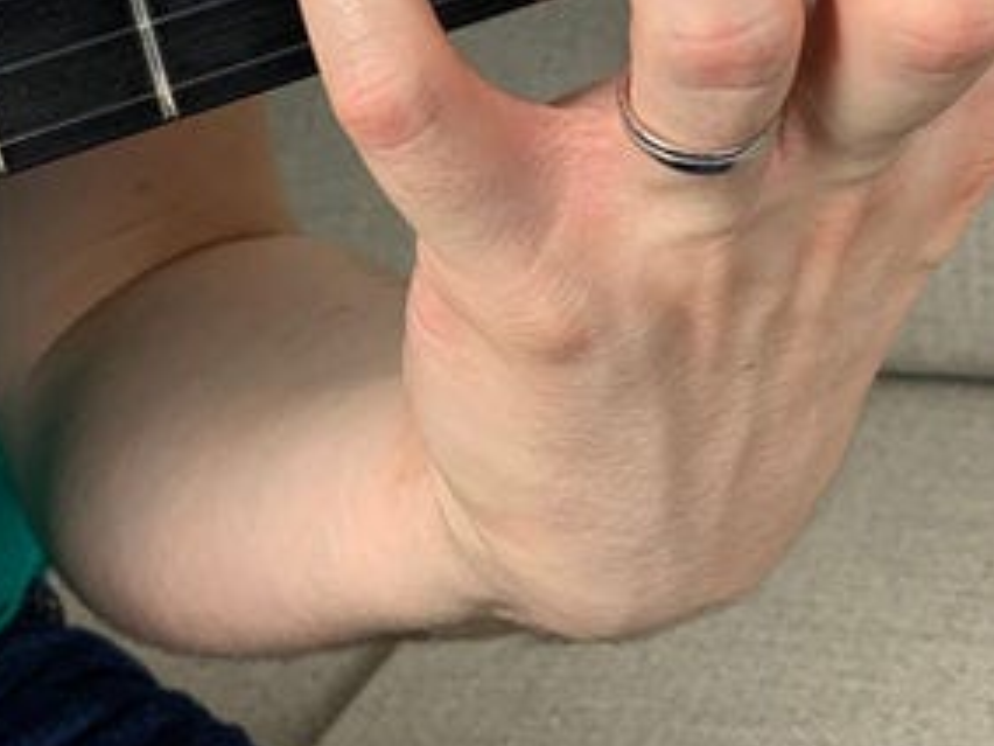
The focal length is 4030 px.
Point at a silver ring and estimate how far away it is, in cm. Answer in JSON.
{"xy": [677, 152], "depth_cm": 54.6}
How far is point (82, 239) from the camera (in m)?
0.727
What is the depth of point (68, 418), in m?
0.704
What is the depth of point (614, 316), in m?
0.566
